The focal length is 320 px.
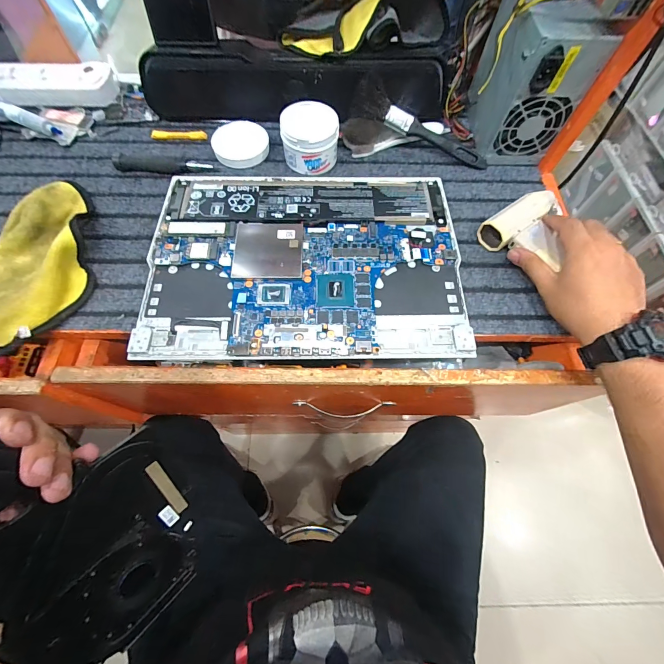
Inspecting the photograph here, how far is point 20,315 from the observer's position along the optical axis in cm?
34.0

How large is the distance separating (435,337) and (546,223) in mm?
194

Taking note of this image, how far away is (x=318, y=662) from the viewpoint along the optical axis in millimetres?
273

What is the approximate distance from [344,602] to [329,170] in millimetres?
506

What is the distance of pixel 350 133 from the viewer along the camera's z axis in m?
0.460

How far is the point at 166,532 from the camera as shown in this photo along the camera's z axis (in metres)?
0.271

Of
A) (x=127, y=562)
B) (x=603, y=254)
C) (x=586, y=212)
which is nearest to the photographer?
(x=127, y=562)

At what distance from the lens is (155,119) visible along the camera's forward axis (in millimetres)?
499

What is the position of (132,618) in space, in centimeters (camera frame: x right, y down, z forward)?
(-16.2, 23.3, 26.3)

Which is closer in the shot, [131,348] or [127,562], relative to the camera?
[127,562]

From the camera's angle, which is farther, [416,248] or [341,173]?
[341,173]

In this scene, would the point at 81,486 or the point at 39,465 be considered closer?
the point at 39,465

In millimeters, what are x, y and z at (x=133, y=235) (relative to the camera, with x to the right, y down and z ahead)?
(-252, -122, 413)

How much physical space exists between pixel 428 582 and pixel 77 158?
75.2 cm

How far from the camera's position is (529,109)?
1.311 ft

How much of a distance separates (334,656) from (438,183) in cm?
51.6

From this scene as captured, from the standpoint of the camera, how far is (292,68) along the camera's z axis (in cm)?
44.5

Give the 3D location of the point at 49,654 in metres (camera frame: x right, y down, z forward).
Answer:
(-0.194, 0.221, 0.222)

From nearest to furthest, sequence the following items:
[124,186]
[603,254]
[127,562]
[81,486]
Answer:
[81,486] → [127,562] → [603,254] → [124,186]

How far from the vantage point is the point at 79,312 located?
36.2 cm

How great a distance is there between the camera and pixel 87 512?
22.6cm

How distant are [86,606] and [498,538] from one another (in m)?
1.049

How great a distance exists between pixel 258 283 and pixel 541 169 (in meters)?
0.437
